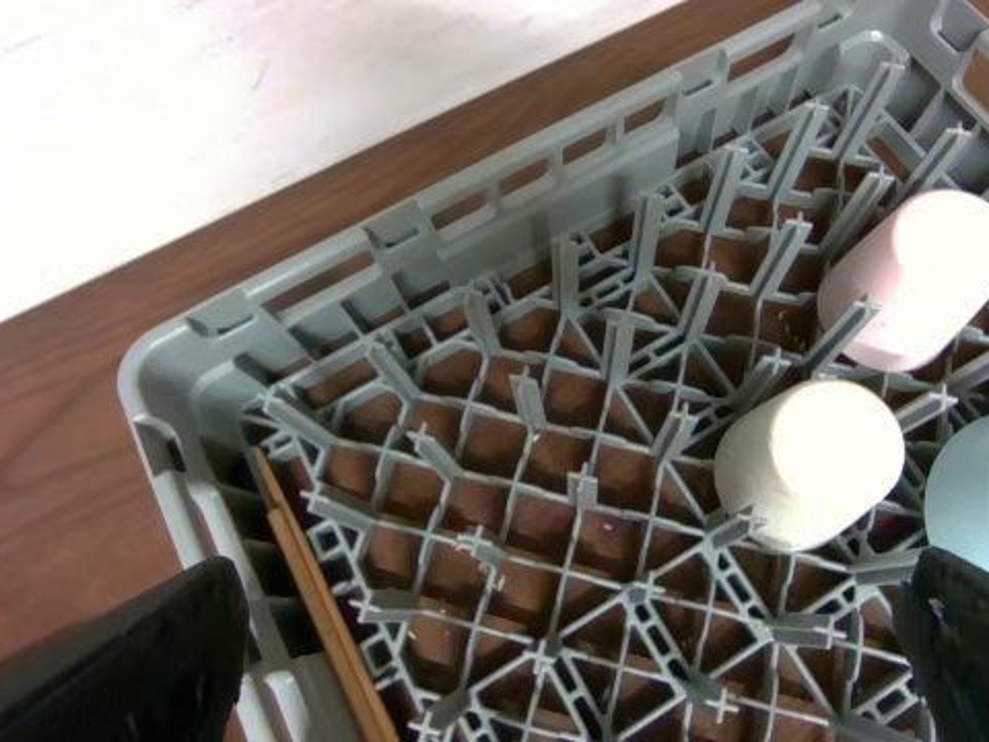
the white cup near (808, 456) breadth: 8.0cm
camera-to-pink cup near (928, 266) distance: 31.0cm
